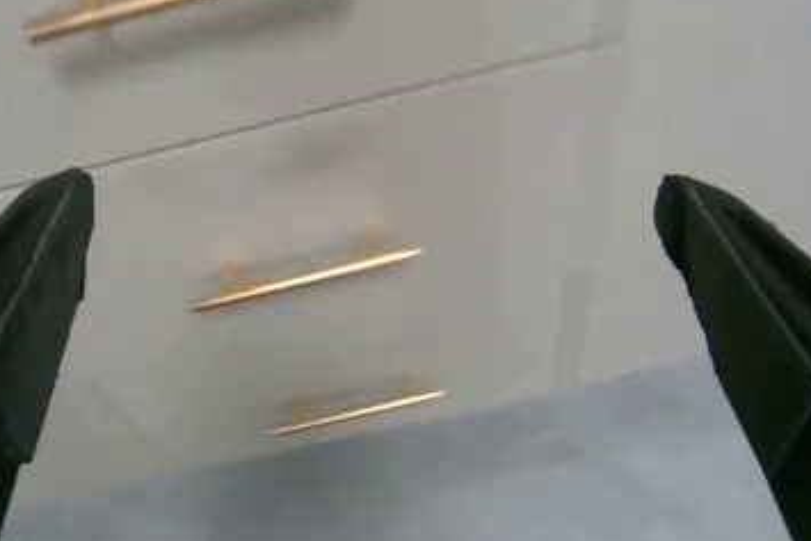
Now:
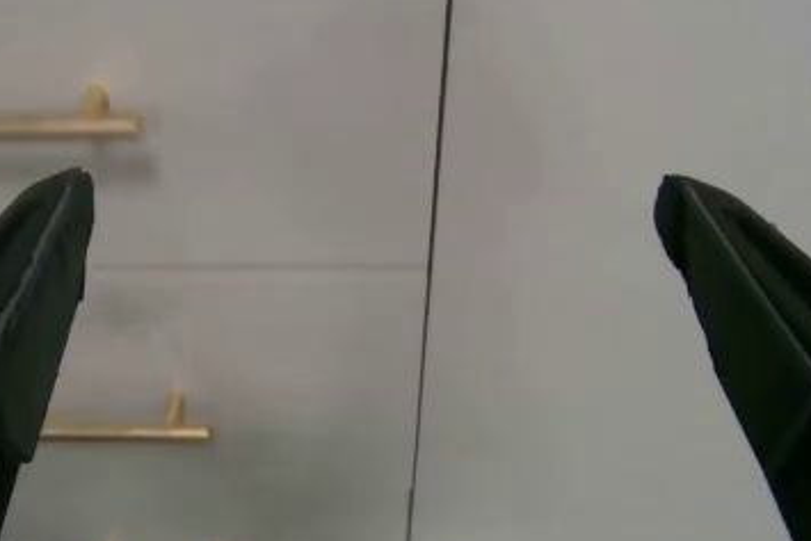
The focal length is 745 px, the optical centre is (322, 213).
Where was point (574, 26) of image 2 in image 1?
out of view
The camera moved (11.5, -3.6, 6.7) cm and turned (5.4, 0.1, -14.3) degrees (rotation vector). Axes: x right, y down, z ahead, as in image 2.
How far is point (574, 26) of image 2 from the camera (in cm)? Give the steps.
Match in image 1: out of view, so can't triangulate
Depth ≈ 28.2 cm
